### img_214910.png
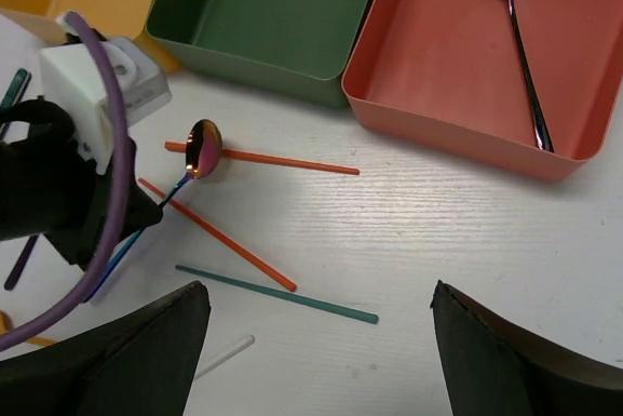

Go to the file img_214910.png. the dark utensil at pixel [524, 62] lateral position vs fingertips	15 cm to the right
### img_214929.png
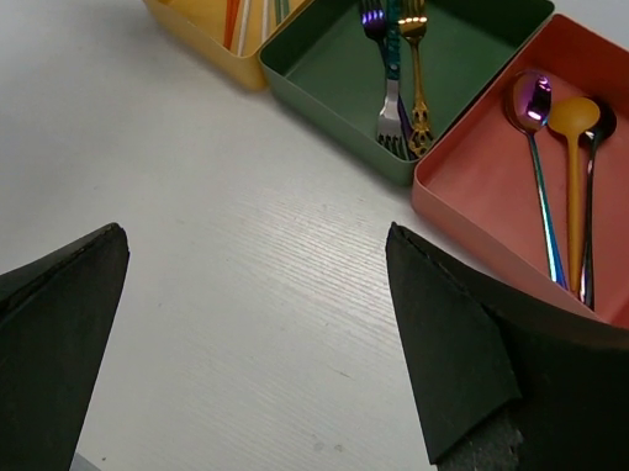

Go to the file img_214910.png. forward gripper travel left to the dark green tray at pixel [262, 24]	33 cm
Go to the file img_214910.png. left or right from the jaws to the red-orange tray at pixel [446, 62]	Right
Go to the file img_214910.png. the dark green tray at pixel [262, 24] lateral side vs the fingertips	Left
